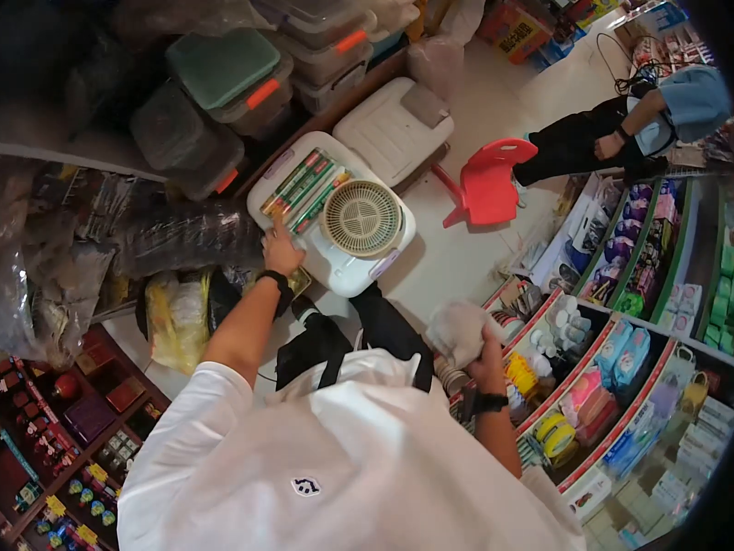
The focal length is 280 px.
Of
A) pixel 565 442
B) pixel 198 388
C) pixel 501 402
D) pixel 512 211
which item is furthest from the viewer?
pixel 512 211

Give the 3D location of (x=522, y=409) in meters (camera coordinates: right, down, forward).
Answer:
(0.638, 0.535, 0.912)

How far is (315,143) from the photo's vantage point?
765mm

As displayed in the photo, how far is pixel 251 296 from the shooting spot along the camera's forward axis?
447 millimetres

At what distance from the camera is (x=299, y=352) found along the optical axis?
638 millimetres

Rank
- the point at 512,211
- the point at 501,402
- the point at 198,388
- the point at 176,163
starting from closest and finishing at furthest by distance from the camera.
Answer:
the point at 198,388 < the point at 501,402 < the point at 176,163 < the point at 512,211

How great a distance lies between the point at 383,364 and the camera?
0.518 m

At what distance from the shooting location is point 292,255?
2.008 ft

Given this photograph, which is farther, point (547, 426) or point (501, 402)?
point (547, 426)

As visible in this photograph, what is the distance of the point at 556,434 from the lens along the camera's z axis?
1.993 ft

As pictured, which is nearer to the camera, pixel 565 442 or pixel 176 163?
pixel 176 163

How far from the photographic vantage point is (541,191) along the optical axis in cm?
143.4

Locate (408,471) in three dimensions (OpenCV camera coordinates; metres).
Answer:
(0.049, 0.205, 0.243)

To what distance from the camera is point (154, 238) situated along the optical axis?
62.6cm

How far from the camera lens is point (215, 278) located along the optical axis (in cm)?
120.9

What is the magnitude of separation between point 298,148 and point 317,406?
0.713 metres

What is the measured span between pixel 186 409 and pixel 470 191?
1.168 m

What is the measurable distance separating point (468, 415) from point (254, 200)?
0.794 metres

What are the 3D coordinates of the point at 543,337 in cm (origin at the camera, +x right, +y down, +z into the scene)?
(73.0, 25.3, 97.2)

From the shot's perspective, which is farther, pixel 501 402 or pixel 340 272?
pixel 340 272

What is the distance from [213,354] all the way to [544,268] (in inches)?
56.24

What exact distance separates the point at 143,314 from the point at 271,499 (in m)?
1.128

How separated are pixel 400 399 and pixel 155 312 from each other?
0.888 metres
